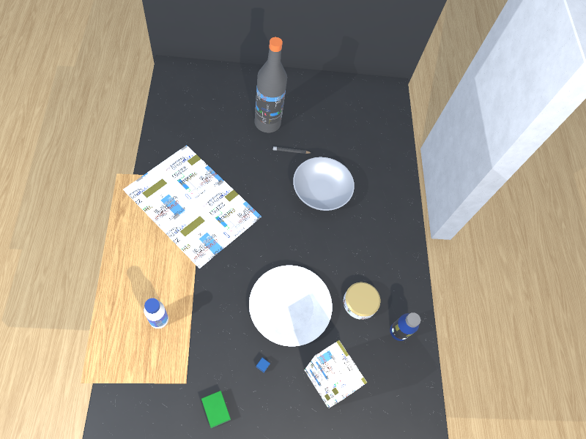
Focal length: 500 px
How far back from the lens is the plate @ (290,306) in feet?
3.9
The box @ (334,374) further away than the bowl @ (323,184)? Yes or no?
No.
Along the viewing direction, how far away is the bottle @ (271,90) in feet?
4.1
